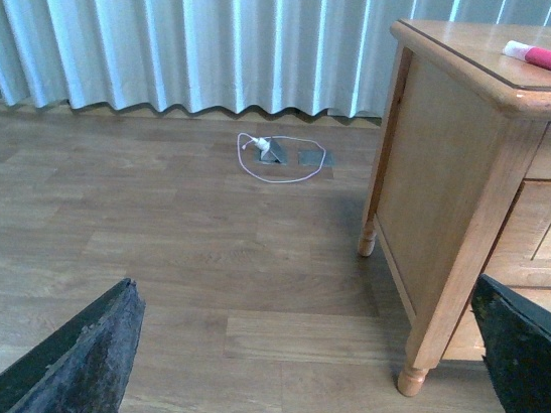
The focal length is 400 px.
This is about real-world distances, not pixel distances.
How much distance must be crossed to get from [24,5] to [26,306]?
4.011 ft

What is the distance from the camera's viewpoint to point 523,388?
82mm

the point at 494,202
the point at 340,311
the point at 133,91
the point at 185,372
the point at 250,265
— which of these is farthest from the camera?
the point at 133,91

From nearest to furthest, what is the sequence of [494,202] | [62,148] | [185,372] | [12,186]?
1. [494,202]
2. [185,372]
3. [12,186]
4. [62,148]

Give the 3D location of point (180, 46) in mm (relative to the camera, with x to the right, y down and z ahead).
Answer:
(-364, -612, 1538)

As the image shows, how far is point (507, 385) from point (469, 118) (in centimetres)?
43.7

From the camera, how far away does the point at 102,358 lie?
77 millimetres

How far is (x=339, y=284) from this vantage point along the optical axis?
35.22 inches

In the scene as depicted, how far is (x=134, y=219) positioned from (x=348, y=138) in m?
0.911

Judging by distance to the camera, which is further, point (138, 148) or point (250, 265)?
point (138, 148)

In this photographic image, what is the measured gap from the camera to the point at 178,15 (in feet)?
4.821

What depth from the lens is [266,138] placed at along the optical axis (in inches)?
60.48

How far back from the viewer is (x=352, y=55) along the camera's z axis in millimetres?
1600

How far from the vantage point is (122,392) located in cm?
8.8

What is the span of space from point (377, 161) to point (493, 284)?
0.773 meters

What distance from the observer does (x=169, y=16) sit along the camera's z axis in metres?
1.487

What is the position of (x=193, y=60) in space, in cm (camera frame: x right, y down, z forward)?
(-31.8, -56.6, 156.2)

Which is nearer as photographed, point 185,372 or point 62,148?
point 185,372

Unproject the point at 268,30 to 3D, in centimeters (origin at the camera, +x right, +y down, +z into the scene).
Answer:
(-2.7, -66.5, 152.9)

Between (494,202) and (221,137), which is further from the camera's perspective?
(221,137)

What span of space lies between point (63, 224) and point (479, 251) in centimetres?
97.4

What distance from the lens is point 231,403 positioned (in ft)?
2.099

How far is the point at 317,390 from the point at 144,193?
2.531 ft
